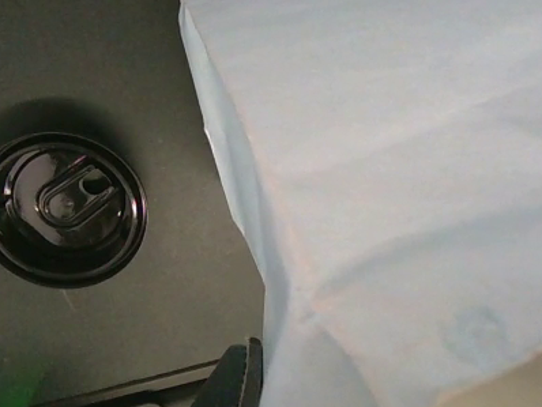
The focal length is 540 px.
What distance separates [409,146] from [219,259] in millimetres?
201

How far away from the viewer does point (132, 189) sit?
0.283 metres

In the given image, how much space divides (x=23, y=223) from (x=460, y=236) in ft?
0.799

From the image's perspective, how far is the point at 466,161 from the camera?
0.139 m

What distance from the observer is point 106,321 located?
329 mm

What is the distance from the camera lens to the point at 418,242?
0.117 metres

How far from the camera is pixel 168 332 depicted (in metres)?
0.339

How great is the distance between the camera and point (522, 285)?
0.347 feet

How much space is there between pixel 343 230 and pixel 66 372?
276 mm

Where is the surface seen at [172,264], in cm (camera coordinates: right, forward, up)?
(-6.0, 32.4, -3.7)

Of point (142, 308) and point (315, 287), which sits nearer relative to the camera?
point (315, 287)

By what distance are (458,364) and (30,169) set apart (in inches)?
9.67

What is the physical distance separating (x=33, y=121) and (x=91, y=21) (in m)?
0.062

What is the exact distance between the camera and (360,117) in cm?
16.0

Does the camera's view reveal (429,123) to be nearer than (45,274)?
Yes

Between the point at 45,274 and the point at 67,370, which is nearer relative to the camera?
the point at 45,274

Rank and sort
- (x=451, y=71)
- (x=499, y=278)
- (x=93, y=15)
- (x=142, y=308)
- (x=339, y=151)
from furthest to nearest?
(x=142, y=308) → (x=93, y=15) → (x=451, y=71) → (x=339, y=151) → (x=499, y=278)

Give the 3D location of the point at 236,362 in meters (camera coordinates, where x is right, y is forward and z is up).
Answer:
(-0.005, 0.081, -0.024)

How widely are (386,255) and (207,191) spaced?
0.208 metres

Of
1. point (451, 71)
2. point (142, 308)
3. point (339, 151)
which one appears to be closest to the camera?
point (339, 151)

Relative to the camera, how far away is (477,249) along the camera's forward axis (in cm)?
11.4

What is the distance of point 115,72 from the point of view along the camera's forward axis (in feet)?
0.920

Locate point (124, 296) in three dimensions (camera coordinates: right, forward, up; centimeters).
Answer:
(-8.9, 32.5, -5.6)
